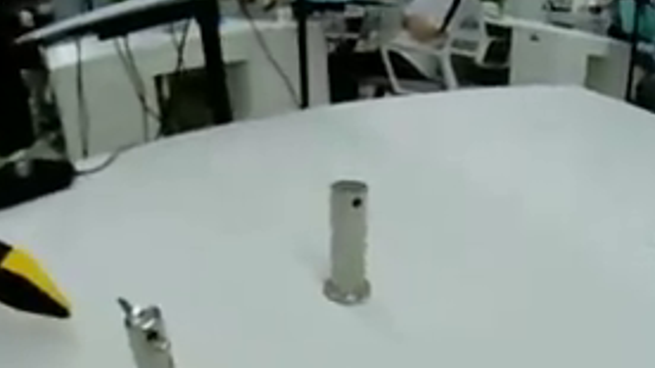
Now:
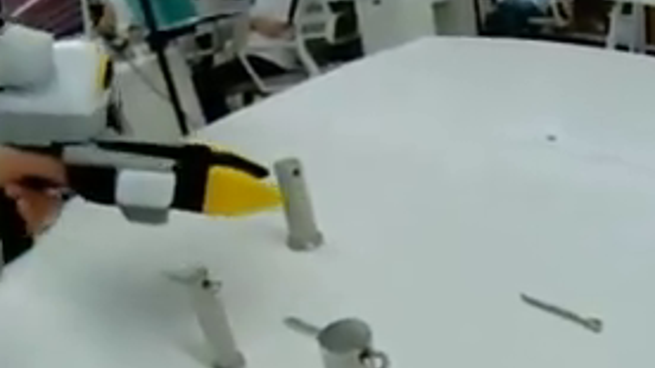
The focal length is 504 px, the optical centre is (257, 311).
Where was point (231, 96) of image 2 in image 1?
[363, 85]
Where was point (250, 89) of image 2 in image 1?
[383, 84]
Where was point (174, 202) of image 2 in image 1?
moved
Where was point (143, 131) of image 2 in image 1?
[256, 95]
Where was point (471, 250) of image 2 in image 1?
out of view
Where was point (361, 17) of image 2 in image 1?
[515, 48]
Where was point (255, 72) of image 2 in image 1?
[392, 69]
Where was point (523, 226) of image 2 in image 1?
[622, 367]
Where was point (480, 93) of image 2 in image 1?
[617, 167]
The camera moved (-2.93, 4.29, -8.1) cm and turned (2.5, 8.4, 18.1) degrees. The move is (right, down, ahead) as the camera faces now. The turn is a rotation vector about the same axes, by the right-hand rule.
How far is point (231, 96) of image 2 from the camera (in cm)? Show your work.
Match in image 1: (363, 85)
Lens distortion: too large to triangulate
Estimated depth: about 237.8 cm
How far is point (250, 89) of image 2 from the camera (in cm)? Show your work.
Match in image 1: (383, 84)
Lens distortion: too large to triangulate
Estimated depth: about 231.5 cm
